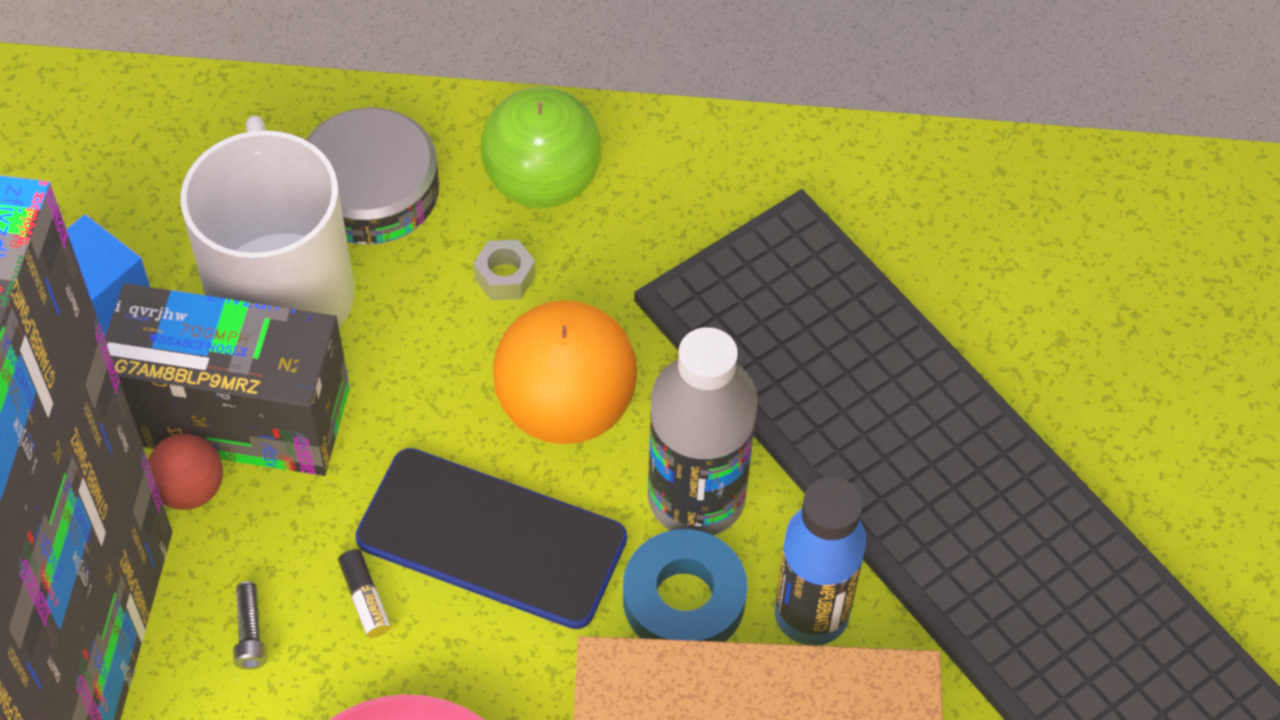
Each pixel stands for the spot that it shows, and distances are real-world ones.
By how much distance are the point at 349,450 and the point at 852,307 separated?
12.18 inches

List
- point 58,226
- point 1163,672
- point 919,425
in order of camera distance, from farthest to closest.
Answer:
point 919,425 > point 1163,672 > point 58,226

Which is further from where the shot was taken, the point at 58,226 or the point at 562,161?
the point at 562,161

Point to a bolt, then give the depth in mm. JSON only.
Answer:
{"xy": [248, 629], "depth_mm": 1221}

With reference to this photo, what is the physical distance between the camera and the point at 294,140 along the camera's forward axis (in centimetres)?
128.6

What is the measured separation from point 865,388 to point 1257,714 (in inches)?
11.21

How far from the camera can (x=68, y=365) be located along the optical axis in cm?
104.1

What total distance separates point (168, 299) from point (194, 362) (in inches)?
1.79

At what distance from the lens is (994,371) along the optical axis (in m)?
1.333

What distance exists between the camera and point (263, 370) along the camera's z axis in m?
1.231

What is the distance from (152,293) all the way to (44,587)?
254mm

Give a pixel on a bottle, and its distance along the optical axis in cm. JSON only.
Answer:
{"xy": [701, 435], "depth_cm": 117.7}

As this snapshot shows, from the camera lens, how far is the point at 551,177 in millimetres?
1342

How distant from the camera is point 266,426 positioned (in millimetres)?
1248

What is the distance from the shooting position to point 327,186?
1298mm

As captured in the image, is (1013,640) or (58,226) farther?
(1013,640)

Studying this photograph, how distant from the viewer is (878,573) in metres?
1.255

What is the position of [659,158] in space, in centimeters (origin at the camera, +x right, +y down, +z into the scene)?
(1.2, -12.7, 141.2)

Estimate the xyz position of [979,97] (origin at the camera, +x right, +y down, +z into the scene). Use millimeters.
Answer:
(374, -289, 2463)
